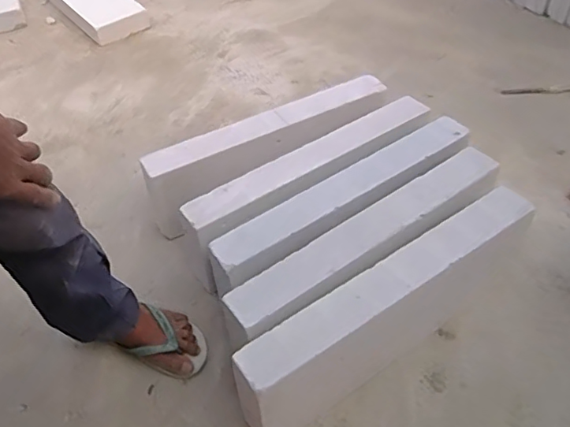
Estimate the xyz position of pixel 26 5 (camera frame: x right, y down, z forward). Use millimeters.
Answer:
(-956, -770, 1859)

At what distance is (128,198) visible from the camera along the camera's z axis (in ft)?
3.991

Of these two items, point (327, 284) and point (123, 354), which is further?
point (123, 354)

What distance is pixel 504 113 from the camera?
4.651 ft

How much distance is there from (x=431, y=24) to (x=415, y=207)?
3.301ft

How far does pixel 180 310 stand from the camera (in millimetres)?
1049

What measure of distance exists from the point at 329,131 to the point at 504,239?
418 millimetres

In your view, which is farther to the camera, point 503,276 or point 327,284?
point 503,276

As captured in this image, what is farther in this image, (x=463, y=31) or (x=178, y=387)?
(x=463, y=31)

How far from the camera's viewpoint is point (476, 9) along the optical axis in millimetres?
1753

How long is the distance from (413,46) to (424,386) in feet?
3.553

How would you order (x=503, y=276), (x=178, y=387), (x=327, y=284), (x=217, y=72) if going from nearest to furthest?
(x=327, y=284) < (x=178, y=387) < (x=503, y=276) < (x=217, y=72)

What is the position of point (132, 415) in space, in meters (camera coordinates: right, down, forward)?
(-0.264, 0.346, 0.931)

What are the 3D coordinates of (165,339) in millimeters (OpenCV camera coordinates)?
(-215, 224, 958)

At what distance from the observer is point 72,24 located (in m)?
1.794

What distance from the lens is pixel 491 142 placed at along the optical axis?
1.347 meters

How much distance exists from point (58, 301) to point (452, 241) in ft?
2.165

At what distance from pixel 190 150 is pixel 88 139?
0.374 metres

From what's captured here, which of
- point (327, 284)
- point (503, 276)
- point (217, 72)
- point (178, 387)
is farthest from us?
point (217, 72)

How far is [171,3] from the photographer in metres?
1.845

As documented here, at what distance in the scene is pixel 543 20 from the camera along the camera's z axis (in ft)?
5.515

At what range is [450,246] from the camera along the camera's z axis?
90.0 cm

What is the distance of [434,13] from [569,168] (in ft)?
2.494
